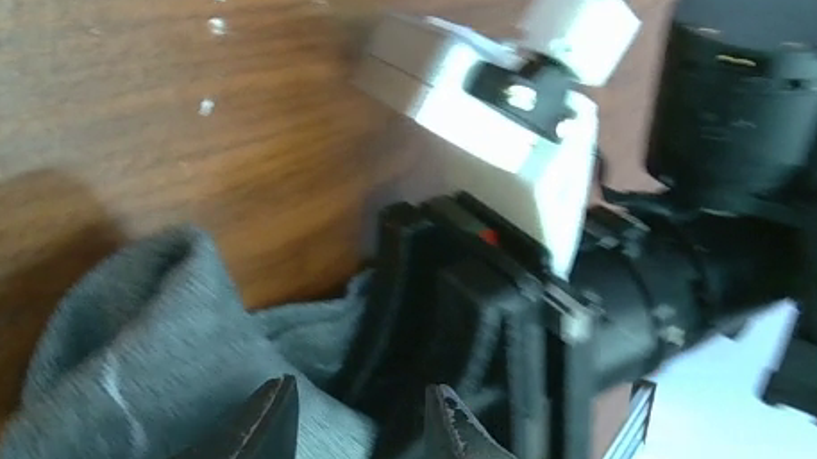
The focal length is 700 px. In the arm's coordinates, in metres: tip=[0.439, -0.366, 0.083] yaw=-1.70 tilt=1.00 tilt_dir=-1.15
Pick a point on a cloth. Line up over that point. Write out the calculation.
Cloth: pixel (149, 349)
Going straight down, the gripper lands at: (265, 355)
Gap right in the image ≈ -0.029 m
Gap up in the image ≈ 0.013 m
Image right, in the arm's axes = (cos(yaw), sin(yaw)) = (cos(-1.70), sin(-1.70)) = (-0.129, -0.992)
Image up, in the arm's axes = (-sin(yaw), cos(yaw)) = (0.992, -0.129)
Move = gap right * image right + gap up * image up = -0.029 * (-0.129, -0.992) + 0.013 * (0.992, -0.129) = (0.017, 0.027) m
Goal = tip + move = (0.439, -0.366) + (0.017, 0.027) = (0.456, -0.339) m
Length of the move = sqrt(0.017^2 + 0.027^2) = 0.032 m
Lined up to begin with (within 0.02 m)? 0.032 >= 0.02, so no
